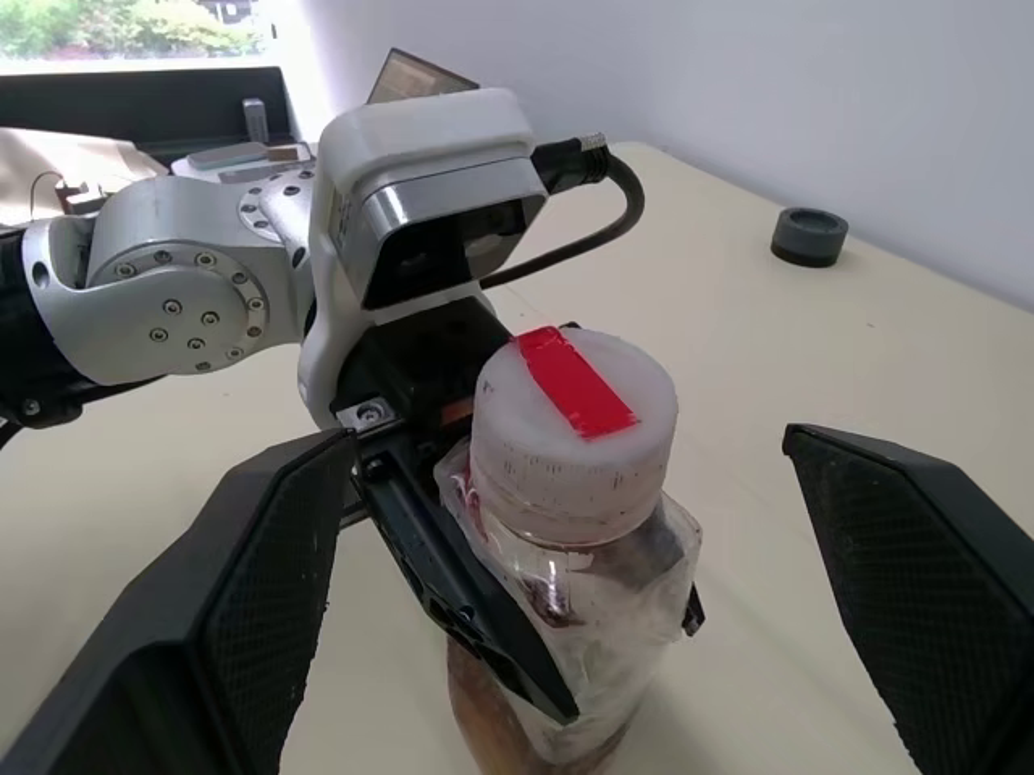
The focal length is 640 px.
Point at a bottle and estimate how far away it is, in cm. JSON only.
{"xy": [558, 504], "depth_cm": 11.7}
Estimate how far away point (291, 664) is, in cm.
7.4
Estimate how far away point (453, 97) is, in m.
0.13
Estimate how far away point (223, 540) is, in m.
0.07
